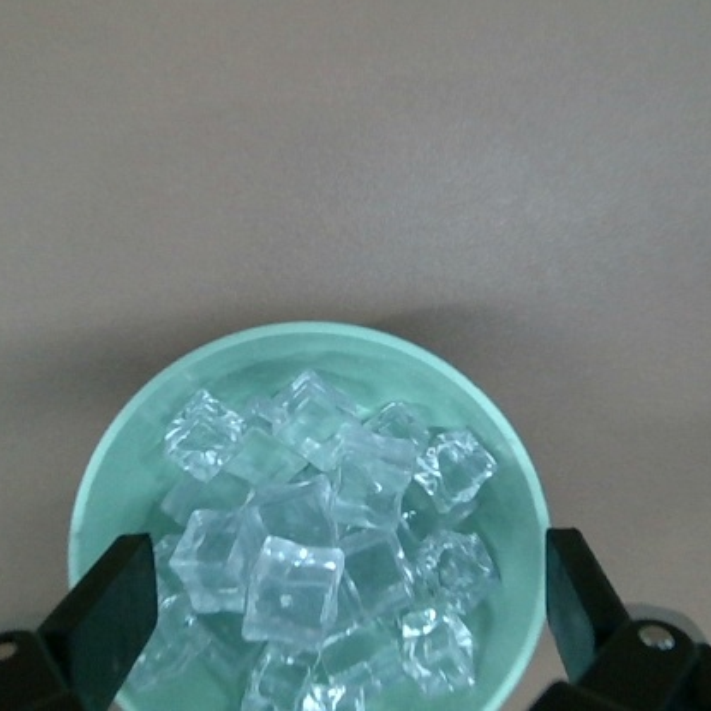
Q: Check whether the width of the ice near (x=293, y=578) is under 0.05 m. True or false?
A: true
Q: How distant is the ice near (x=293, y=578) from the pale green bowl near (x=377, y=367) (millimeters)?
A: 72 mm
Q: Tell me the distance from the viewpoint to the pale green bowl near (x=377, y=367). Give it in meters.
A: 0.196 m
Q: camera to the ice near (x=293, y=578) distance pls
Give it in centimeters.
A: 20.4 cm
